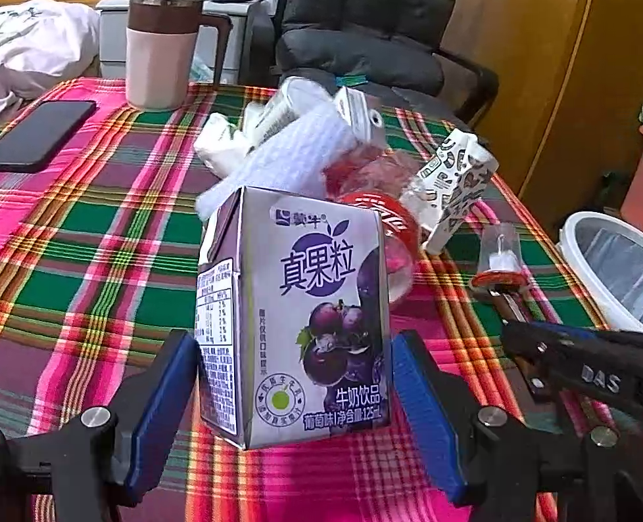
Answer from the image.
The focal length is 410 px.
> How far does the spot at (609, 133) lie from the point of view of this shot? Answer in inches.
about 24.9 in
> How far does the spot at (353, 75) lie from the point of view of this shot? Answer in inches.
about 33.1 in
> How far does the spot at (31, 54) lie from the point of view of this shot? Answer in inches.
about 26.2 in
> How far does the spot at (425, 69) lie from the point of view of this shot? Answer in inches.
about 34.4 in
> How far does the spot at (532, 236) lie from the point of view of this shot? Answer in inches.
about 13.7 in
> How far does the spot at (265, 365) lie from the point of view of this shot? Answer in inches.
about 4.0 in
